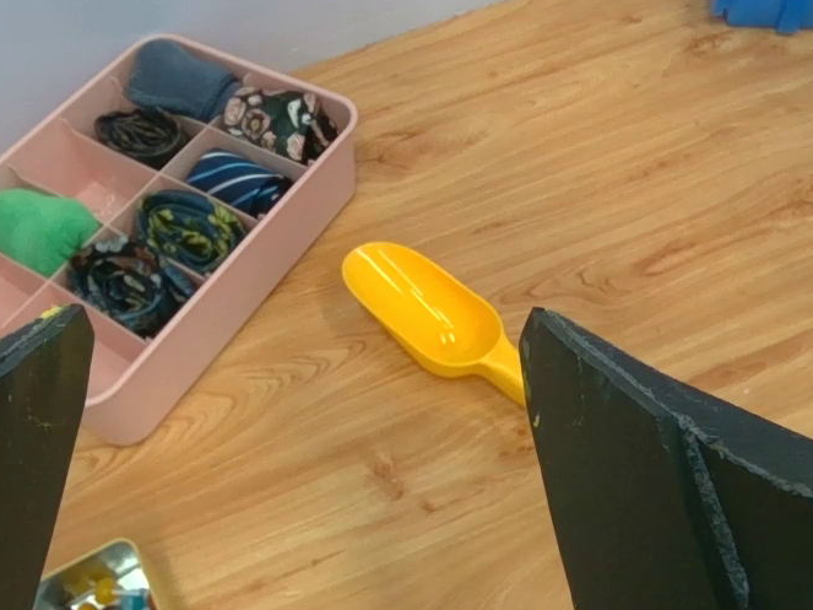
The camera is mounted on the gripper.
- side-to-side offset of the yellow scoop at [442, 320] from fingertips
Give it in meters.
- right 0.087 meters
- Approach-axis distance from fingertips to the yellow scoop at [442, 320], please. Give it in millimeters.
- 210 millimeters
